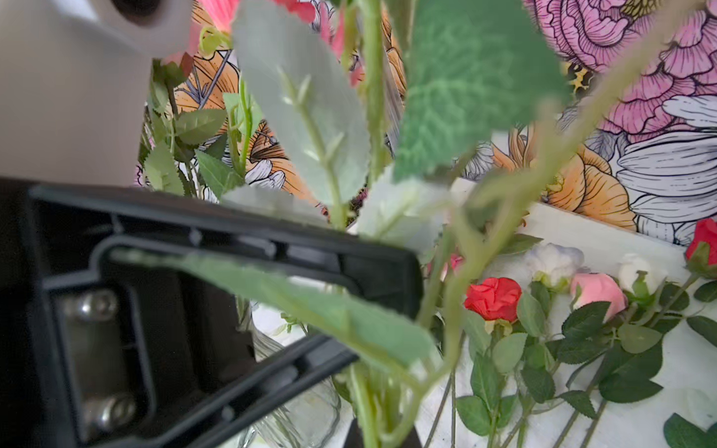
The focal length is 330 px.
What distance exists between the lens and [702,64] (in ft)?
1.014

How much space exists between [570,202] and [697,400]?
11.98 inches

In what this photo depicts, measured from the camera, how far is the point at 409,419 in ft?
0.249

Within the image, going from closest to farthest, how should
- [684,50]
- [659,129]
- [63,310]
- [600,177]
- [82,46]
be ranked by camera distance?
[63,310] < [82,46] < [684,50] < [659,129] < [600,177]

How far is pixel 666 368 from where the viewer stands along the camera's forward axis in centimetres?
32.0

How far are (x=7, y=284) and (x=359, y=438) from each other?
0.265ft

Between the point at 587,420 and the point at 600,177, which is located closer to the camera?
the point at 587,420

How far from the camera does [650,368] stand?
12.71 inches

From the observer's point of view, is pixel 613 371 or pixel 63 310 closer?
pixel 63 310

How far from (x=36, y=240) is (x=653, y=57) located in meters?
0.492

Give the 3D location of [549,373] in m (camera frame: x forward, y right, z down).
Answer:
(0.347, 0.212, 0.154)

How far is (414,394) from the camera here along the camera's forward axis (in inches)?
2.88

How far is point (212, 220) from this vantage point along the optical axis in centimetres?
7.3

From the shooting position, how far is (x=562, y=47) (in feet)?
1.334

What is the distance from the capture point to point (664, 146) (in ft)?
1.223

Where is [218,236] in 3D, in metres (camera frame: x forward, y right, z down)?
(0.076, -0.031, 0.003)

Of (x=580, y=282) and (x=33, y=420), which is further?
(x=580, y=282)

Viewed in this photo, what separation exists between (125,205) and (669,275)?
534 millimetres

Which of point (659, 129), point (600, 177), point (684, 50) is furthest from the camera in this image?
point (600, 177)

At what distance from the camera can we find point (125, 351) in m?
0.080

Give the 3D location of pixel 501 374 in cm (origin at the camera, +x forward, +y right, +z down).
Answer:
(35.7, 16.1, 15.9)

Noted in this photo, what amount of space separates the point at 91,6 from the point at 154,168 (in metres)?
0.211

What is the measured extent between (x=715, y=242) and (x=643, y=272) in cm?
8.2
